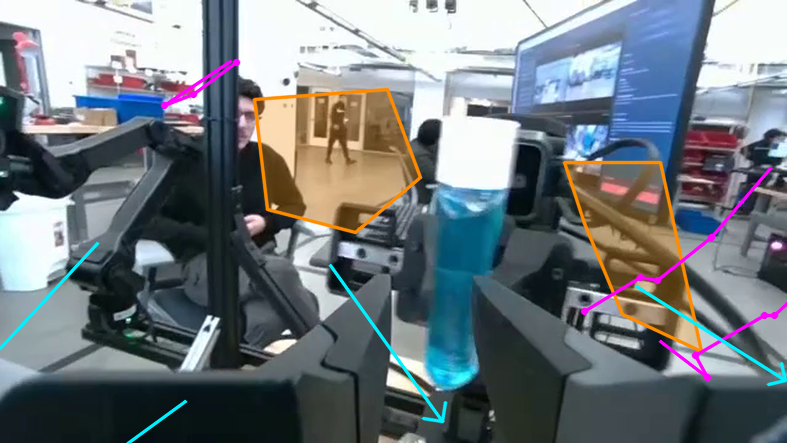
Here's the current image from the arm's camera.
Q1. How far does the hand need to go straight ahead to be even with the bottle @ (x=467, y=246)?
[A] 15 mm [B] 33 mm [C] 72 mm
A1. A

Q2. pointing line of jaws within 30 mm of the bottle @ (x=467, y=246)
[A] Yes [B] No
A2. A

